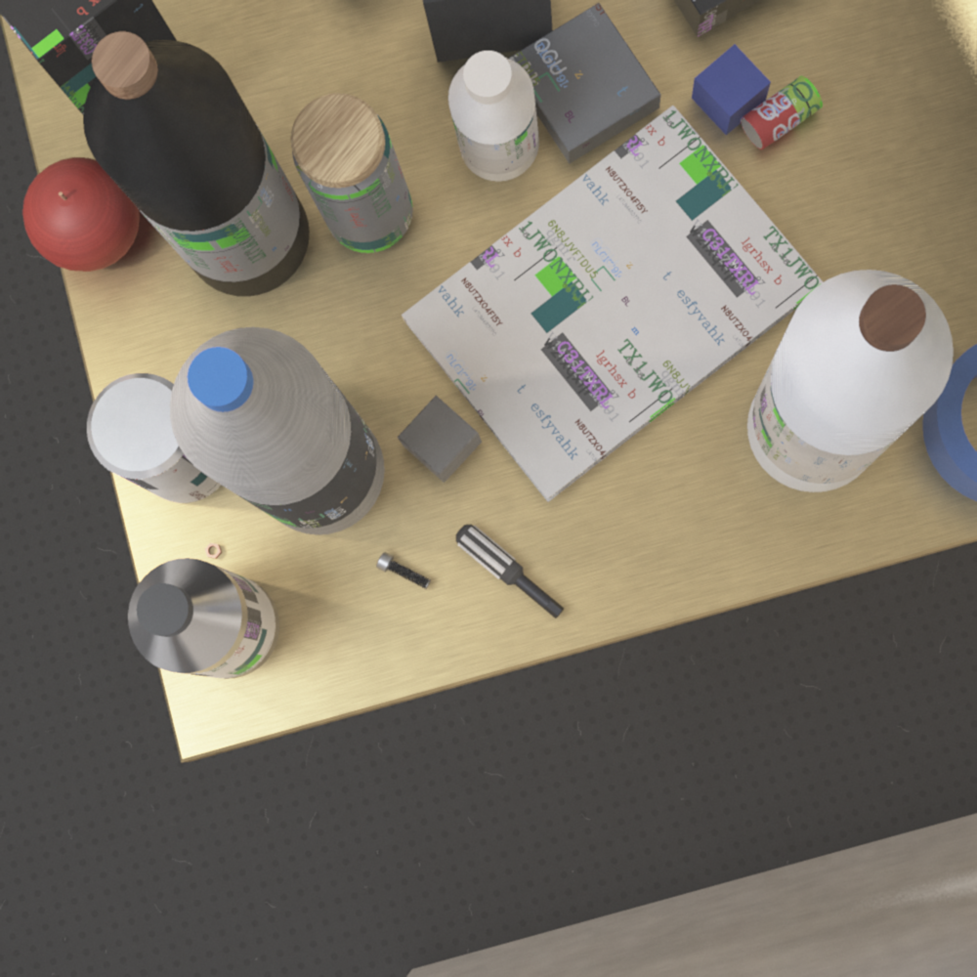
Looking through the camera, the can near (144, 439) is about 1025 mm away.
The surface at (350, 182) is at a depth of 1014 mm.
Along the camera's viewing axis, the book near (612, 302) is 1125 mm out.
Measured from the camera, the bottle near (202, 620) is 981 mm away.
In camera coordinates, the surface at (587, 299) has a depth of 1126 mm.
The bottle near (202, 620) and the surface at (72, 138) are 403 mm apart.
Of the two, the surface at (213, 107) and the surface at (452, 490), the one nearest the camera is the surface at (213, 107).
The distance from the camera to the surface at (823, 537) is 1111 mm.
